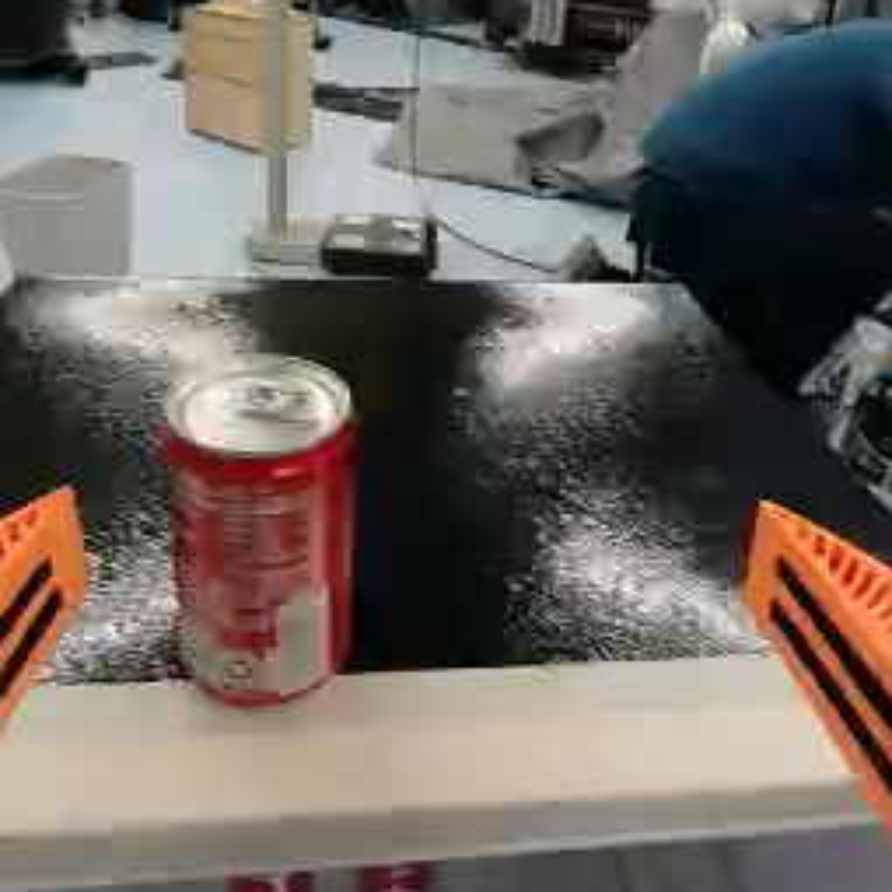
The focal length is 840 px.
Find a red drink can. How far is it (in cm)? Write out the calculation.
Pixel: (264, 529)
Endpoints: (255, 358), (255, 704)
Size in pixels = 704 - 358 = 346 px
Real size: about 11.7 cm
Depth = focal length * real size / size in pixels = 840 * 11.7 / 346 = 28.4 cm
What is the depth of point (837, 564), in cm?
15.2
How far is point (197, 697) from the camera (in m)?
0.284
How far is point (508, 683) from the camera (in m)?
0.294
